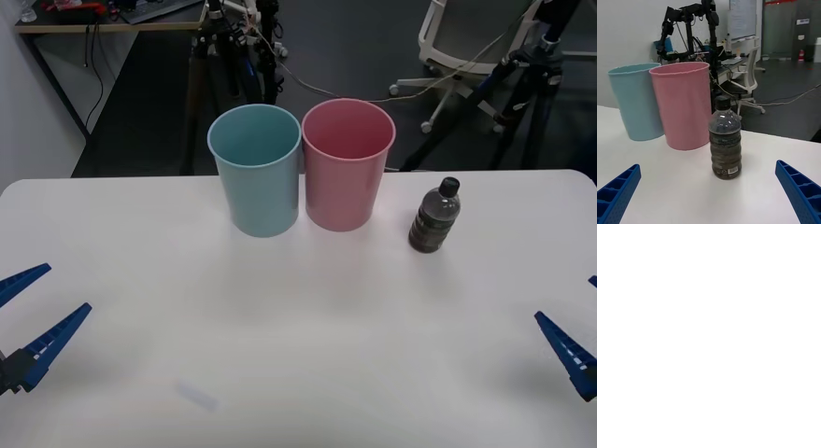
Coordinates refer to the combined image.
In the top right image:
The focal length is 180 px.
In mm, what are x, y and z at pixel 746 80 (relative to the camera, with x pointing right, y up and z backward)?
(478, 407, -2381)

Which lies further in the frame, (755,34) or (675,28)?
(755,34)

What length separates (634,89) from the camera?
1.703 ft

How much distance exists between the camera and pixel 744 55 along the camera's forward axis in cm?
302.6

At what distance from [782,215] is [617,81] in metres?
0.507

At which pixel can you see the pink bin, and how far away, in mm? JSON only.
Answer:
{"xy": [683, 102], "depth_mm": 460}

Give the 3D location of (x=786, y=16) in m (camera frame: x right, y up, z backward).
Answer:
(2.400, 2.970, -5.714)

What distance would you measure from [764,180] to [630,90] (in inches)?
16.55

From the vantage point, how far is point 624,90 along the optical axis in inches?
20.40

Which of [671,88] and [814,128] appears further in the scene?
[814,128]

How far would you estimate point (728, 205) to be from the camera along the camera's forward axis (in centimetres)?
34.1

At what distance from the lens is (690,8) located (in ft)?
3.133

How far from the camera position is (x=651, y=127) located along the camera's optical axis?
0.580m

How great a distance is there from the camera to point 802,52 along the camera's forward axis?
5.808 metres

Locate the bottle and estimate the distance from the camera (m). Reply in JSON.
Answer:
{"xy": [724, 138], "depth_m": 0.360}

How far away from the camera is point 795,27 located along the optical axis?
564.0 cm

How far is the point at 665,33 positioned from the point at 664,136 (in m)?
0.777

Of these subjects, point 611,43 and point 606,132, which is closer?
point 606,132

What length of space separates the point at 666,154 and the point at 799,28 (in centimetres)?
642.9
